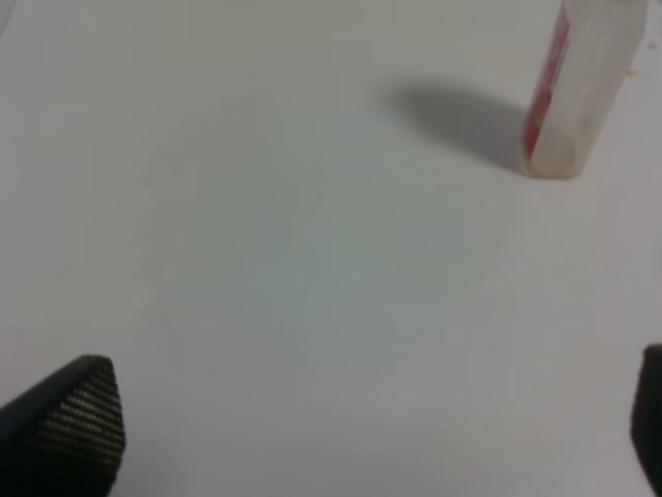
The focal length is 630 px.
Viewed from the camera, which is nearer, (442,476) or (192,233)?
(442,476)

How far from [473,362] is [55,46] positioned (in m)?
0.444

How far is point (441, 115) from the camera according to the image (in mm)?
493

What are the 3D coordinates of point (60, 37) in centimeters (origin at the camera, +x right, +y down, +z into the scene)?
(-23.7, -18.3, 56.0)

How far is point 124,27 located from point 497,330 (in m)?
0.421

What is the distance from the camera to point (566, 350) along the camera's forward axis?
1.204 feet

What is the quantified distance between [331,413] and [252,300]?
8.8 cm

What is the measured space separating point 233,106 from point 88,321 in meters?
0.208

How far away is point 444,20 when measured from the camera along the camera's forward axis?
57.0 centimetres

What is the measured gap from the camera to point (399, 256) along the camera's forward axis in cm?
41.1

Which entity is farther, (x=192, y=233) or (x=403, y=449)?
(x=192, y=233)

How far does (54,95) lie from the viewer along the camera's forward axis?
0.510 meters

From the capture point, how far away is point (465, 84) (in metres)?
0.515

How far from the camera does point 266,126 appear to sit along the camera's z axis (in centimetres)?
48.5

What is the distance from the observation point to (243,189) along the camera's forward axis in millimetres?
446

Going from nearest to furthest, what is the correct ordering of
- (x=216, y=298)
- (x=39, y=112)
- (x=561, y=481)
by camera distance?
(x=561, y=481) → (x=216, y=298) → (x=39, y=112)

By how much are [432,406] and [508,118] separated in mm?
250

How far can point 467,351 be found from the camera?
0.367 metres

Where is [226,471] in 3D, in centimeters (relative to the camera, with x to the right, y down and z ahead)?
(-5.3, 11.6, 32.5)

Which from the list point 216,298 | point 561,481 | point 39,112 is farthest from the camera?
point 39,112

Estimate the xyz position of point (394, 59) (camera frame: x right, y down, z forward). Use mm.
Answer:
(55, -157, 536)

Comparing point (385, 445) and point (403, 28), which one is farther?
point (403, 28)

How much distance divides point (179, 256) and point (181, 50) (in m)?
0.224
